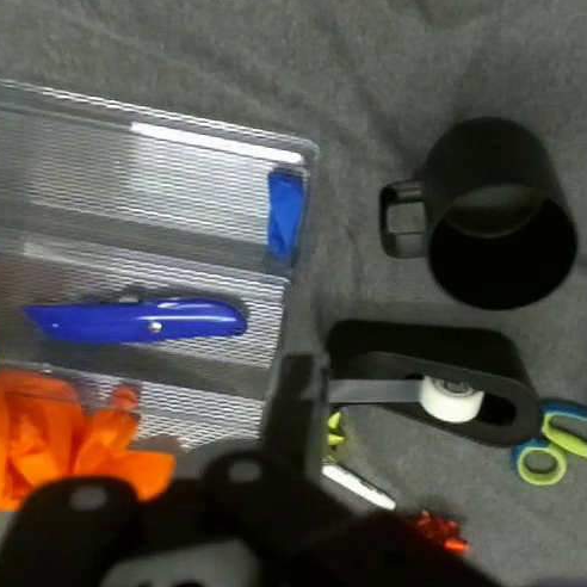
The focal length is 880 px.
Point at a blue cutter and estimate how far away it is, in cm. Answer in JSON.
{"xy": [137, 320], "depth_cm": 55.2}
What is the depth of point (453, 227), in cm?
54.9
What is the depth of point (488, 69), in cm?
52.0
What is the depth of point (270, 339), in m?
0.582
